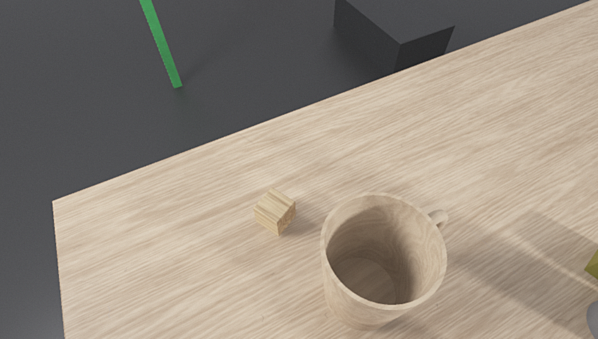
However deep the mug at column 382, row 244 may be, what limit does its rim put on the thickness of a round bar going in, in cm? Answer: 8.0cm.
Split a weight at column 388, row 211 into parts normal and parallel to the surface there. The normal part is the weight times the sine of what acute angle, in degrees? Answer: 4°.
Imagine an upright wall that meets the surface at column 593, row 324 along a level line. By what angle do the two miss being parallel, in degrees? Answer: 0°.
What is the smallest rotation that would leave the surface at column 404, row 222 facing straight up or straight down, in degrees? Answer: 86°.
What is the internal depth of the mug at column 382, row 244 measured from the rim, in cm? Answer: 10.3cm.
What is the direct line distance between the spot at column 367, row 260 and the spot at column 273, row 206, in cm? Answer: 10.7cm.
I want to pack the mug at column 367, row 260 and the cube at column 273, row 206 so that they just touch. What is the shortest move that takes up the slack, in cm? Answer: 6.0cm.
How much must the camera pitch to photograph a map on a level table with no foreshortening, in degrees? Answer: 37°.
